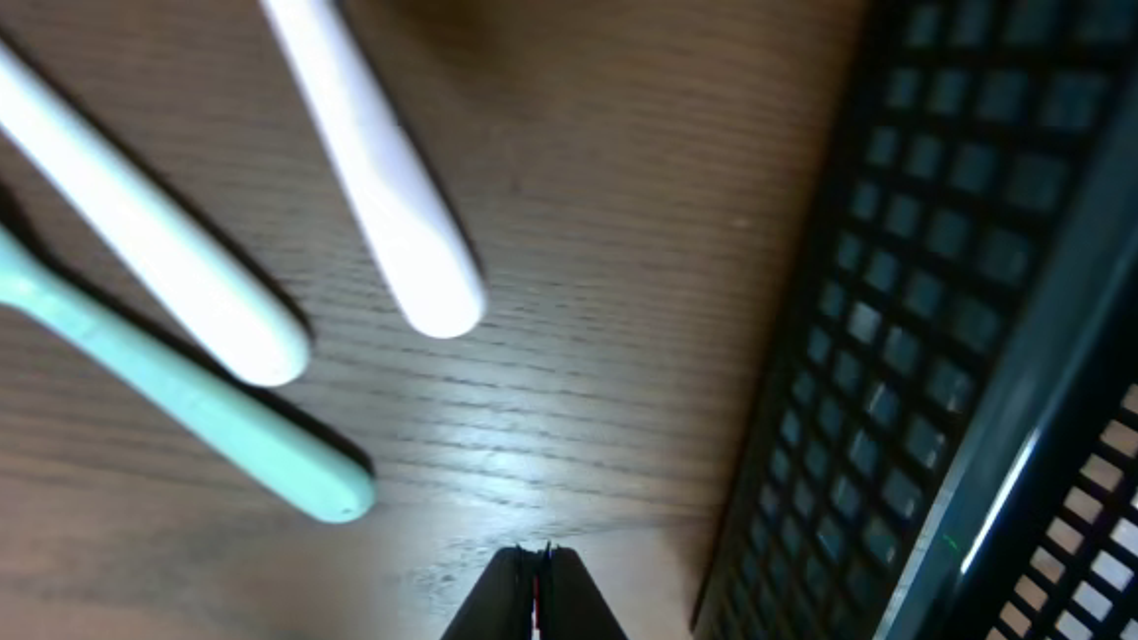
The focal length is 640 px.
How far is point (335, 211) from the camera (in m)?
0.158
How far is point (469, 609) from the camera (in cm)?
7.2
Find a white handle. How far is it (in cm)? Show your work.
Location: (416, 243)
Edges: (340, 178), (408, 144)
Size in pixels = √((408 − 340)² + (178 − 144)²) = 76 px
True size ≈ 1.8 cm
Distance = focal length × true size ÷ size in pixels = 640 × 1.8 ÷ 76 = 15.2 cm
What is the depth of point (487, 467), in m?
0.196
